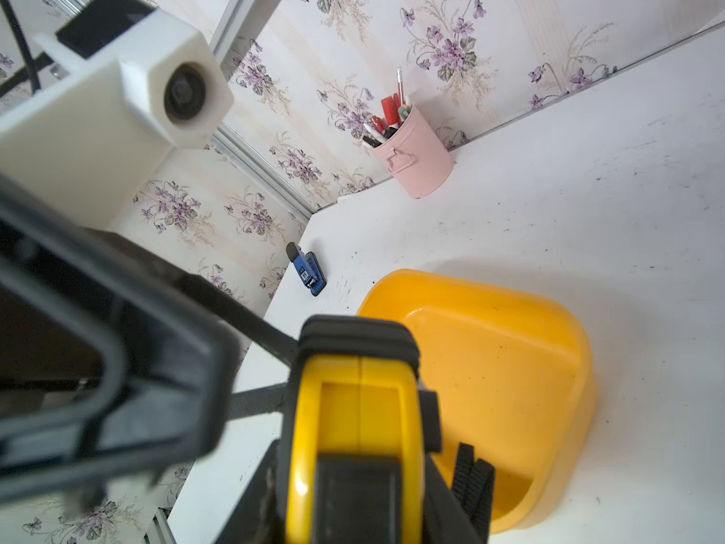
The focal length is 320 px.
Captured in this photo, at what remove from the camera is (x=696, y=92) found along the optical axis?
337 millimetres

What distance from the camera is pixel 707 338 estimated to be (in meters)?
0.236

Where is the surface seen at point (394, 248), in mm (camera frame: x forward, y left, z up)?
(540, -51, 36)

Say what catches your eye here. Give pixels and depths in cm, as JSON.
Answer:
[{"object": "tape measure", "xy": [354, 425], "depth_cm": 6.7}, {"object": "storage box", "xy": [500, 365], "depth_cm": 31.7}]

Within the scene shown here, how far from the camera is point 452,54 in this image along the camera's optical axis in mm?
496

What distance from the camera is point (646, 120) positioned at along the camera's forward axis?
0.356m

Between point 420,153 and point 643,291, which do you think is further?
point 420,153

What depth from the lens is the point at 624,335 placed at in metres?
0.268

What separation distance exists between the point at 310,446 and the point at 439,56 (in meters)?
0.568

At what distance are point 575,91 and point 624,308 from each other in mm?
346

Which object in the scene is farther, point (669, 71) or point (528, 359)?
point (669, 71)

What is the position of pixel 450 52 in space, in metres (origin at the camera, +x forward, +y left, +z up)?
(0.494, -0.129, 0.305)

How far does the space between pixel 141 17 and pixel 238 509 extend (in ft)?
0.459

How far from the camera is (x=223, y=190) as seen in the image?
786 mm

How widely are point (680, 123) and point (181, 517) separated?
2.793 ft

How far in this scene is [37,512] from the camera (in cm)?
50.5

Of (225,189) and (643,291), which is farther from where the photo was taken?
(225,189)

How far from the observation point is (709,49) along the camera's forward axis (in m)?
0.352
